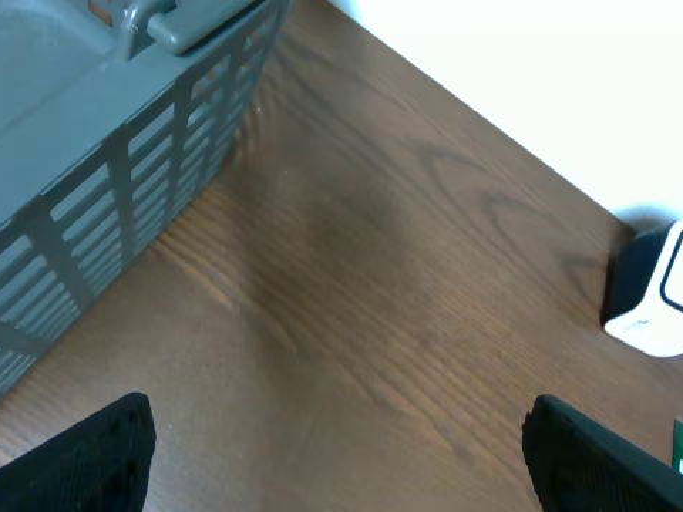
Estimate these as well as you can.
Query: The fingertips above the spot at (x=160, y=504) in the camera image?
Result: yes
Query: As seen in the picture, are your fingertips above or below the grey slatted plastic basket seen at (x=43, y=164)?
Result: below
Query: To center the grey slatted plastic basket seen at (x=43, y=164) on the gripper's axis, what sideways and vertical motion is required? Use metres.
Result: 0.069 metres to the left / 0.044 metres up
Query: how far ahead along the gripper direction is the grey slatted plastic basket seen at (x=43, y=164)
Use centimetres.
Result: 3.6 centimetres
